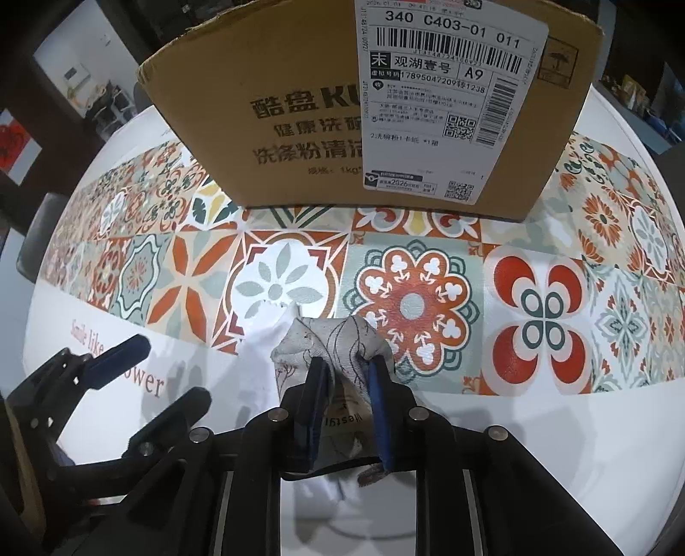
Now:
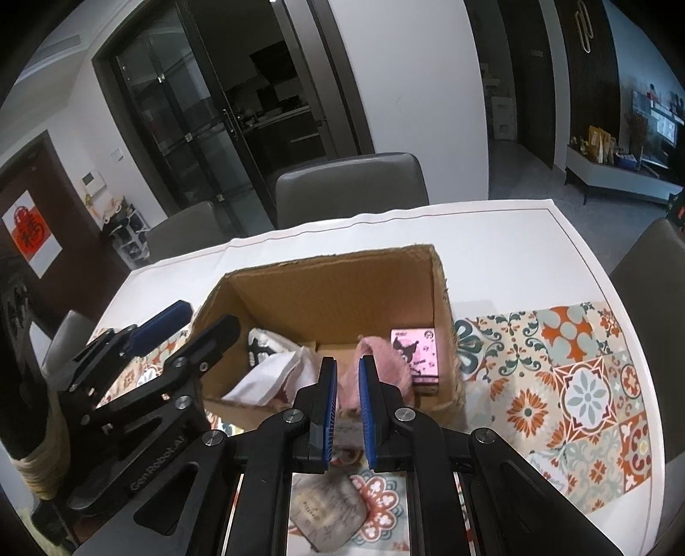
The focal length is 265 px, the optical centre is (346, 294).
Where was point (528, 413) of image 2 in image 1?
[603, 220]
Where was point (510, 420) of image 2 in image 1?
[588, 219]
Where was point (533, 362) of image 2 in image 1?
[596, 174]
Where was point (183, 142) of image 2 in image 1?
[178, 16]
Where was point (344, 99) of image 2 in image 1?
out of view
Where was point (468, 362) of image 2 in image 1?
hidden
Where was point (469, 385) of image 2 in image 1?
hidden
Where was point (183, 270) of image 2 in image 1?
hidden
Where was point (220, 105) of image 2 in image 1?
out of view
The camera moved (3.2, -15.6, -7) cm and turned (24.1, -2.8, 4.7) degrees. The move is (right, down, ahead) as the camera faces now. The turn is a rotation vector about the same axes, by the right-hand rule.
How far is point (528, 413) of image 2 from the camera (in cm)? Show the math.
Match in image 1: (603, 220)
Lens distortion: too large to triangulate
Depth ≈ 22.1 cm
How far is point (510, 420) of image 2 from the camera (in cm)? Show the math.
Match in image 1: (588, 219)
Lens distortion: too large to triangulate
Depth ≈ 22.4 cm
